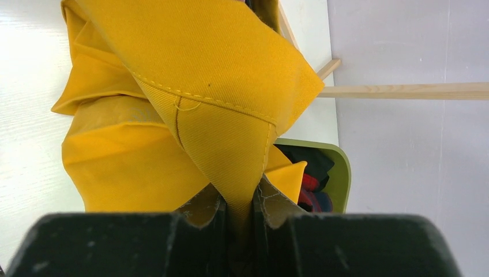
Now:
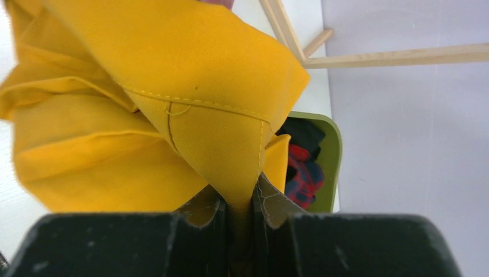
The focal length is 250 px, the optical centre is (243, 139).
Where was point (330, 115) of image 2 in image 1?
[338, 143]
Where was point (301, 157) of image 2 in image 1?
[310, 186]
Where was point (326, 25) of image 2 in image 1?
[334, 55]
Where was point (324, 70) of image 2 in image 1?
[333, 99]
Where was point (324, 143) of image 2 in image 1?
[333, 172]
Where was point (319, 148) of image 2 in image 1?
[327, 177]
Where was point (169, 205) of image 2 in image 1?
hidden
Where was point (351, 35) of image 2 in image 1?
[359, 66]
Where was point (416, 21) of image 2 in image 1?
[423, 56]
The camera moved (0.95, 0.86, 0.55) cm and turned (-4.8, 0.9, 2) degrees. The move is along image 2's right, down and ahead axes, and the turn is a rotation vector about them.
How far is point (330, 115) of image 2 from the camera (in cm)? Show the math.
Same point in image 1: (338, 143)
Lens distortion: small
Without the rotation = (338, 143) rotated by (4.8, -0.9, -2) degrees = (333, 119)
Parallax in y = 119 - 115 = 4 px, too small to triangulate
Depth by eye ≈ 67.8 cm
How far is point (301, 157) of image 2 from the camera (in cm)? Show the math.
Same point in image 1: (310, 186)
Lens distortion: small
Without the rotation = (310, 186) rotated by (4.8, -0.9, -2) degrees = (306, 162)
Parallax in x = 306 - 301 = 5 px, too small to triangulate
Depth by eye ≈ 40.5 cm
